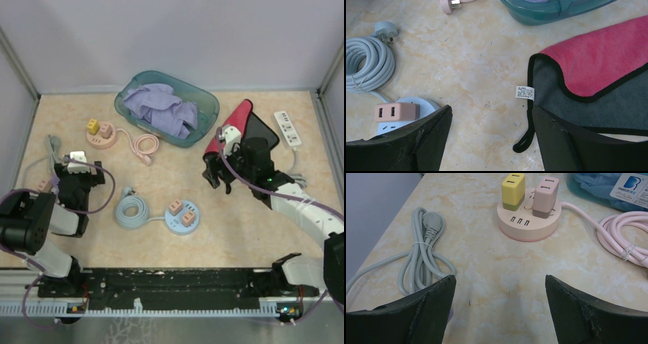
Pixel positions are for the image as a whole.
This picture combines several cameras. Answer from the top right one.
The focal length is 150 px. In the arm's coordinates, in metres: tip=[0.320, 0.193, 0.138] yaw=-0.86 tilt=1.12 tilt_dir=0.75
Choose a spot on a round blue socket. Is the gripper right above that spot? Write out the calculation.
Round blue socket: at (427, 107)
Where the gripper would land: (499, 115)
Error right in the picture ≈ -0.116 m
Error up in the picture ≈ 0.010 m
Picture right, in the arm's axes = (cos(yaw), sin(yaw)) = (cos(-0.86), sin(-0.86)) = (0.652, -0.758)
Picture up, in the arm's axes = (-sin(yaw), cos(yaw)) = (0.758, 0.652)
Move = error right · picture right + error up · picture up = -0.116 · (0.652, -0.758) + 0.010 · (0.758, 0.652) = (-0.068, 0.094) m
Target = tip + move = (0.320, 0.193) + (-0.068, 0.094) = (0.252, 0.287) m
Distance to move = √((-0.068)² + 0.094²) = 0.116 m
Lined up (within 0.02 m)? 0.116 ≥ 0.02, so no
